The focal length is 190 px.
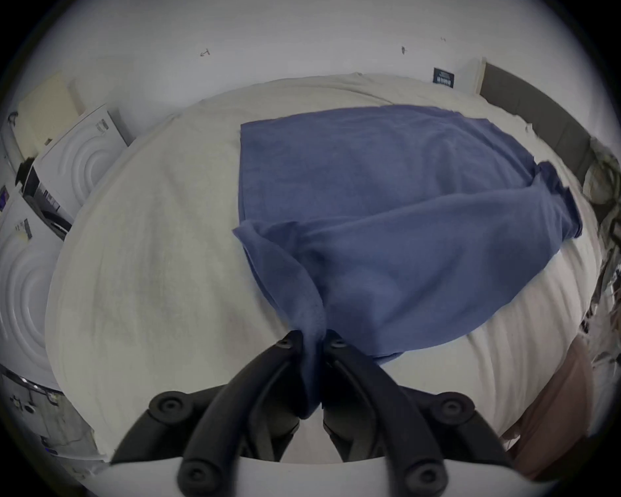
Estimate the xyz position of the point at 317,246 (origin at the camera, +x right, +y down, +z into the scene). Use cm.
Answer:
(0.5, -0.1, 13.4)

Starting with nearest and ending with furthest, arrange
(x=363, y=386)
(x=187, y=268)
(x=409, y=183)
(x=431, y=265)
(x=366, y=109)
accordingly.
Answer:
(x=363, y=386) → (x=431, y=265) → (x=187, y=268) → (x=409, y=183) → (x=366, y=109)

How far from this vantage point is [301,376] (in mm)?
80

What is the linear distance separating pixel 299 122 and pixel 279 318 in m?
0.283

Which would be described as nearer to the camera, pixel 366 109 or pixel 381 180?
pixel 381 180

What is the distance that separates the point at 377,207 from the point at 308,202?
0.061 metres

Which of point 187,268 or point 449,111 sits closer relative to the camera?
point 187,268

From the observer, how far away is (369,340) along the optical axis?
11.0cm

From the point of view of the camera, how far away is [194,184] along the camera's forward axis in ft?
0.666

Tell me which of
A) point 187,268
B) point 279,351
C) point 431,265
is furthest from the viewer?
point 187,268

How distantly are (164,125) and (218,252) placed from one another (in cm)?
77.1

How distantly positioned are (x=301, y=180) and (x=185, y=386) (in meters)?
0.210

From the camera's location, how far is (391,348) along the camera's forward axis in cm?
10.7

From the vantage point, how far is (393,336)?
109mm

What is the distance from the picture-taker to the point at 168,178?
22.5 cm

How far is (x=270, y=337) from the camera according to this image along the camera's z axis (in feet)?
0.374

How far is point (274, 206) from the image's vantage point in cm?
16.7

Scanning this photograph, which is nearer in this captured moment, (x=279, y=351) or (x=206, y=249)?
(x=279, y=351)

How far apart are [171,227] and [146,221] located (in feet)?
0.212

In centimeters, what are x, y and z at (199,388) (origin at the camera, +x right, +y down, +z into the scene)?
(-8.0, 10.1, 9.5)

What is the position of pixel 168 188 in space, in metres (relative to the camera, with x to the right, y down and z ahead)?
(-0.203, -0.086, 0.210)

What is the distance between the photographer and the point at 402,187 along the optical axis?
168 millimetres

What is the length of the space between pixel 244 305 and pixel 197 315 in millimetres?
42
